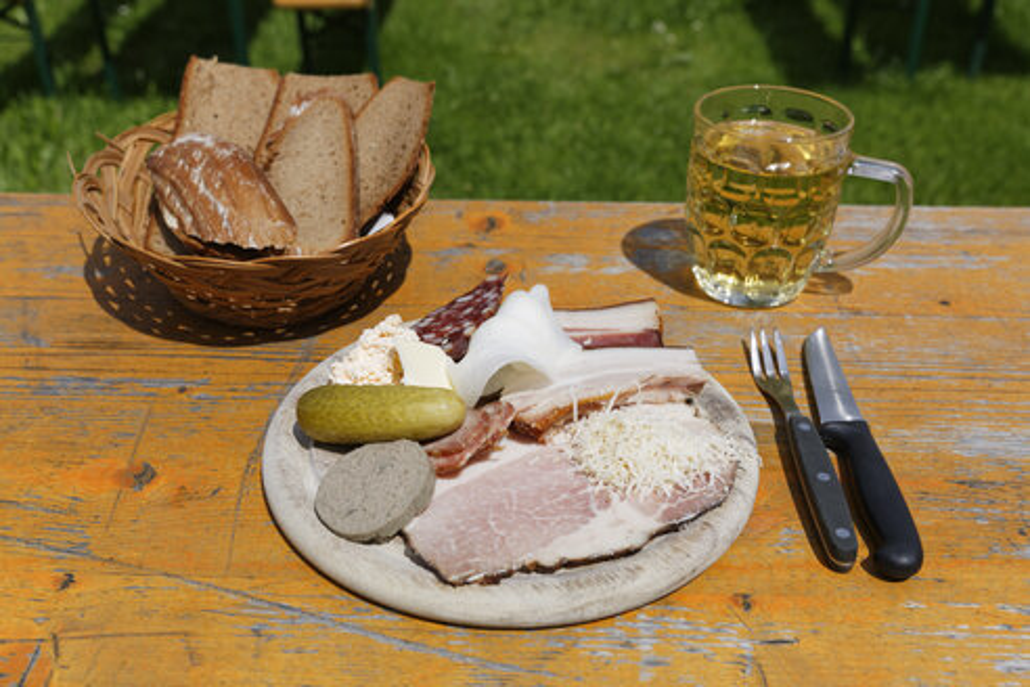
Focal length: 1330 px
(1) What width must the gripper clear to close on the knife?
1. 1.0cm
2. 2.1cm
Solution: 2. 2.1cm
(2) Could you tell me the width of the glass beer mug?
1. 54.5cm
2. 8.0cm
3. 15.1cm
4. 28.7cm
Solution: 3. 15.1cm
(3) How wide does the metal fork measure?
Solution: 1.9cm
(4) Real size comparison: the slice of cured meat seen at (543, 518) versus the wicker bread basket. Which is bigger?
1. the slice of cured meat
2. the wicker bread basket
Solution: 2. the wicker bread basket
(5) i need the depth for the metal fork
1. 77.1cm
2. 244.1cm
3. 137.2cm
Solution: 1. 77.1cm
